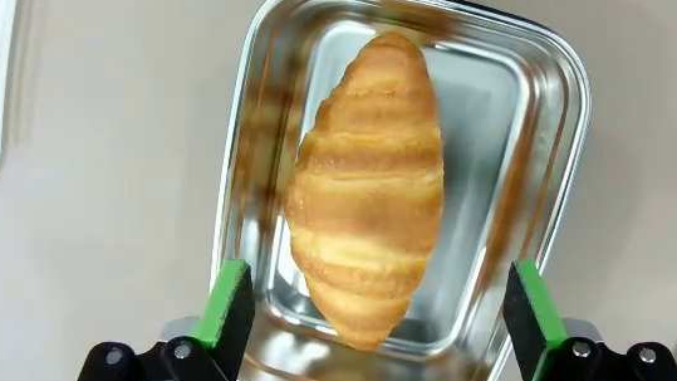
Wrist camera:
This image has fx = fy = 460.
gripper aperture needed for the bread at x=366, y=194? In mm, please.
That'd be about 65 millimetres.
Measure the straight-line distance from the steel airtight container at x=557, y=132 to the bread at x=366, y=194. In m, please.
approx 0.077 metres
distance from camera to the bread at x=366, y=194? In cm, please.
Looks like 17.3 centimetres.
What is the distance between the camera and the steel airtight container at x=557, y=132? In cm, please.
Close to 16.7 centimetres.
